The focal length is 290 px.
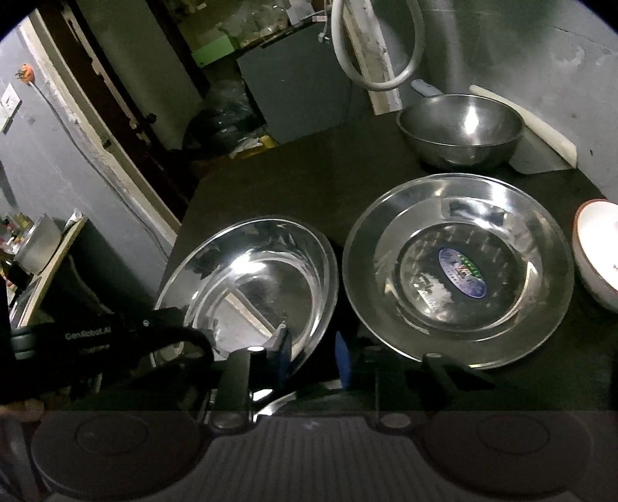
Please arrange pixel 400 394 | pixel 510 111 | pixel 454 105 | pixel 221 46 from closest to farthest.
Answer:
1. pixel 400 394
2. pixel 510 111
3. pixel 454 105
4. pixel 221 46

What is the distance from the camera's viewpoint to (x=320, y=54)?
29.26 inches

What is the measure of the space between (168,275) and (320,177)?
210 millimetres

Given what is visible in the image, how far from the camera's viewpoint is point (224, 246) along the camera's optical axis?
24.4 cm

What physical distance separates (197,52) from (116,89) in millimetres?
749

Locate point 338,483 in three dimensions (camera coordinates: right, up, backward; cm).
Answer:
(0.4, -3.5, -3.8)

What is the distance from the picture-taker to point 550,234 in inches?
5.79

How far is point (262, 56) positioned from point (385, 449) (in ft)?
3.404

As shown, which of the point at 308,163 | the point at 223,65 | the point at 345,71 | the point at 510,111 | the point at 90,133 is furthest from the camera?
the point at 223,65

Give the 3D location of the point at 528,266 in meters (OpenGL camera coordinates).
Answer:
(0.147, 0.002, -0.157)

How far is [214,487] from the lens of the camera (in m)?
0.035

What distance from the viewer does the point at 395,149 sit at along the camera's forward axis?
0.303 meters

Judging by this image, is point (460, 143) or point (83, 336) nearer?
point (83, 336)

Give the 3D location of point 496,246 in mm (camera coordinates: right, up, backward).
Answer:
(136, 17, -182)

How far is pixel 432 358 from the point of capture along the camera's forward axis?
83 millimetres

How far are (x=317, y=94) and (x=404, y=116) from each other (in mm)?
768

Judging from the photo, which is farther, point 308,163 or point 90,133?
point 90,133

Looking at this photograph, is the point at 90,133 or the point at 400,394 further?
the point at 90,133

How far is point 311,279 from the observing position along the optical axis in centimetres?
21.0

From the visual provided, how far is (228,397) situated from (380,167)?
0.928 feet

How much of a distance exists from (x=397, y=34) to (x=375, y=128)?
0.314m

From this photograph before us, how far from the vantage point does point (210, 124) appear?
139.0cm

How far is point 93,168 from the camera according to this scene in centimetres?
61.6
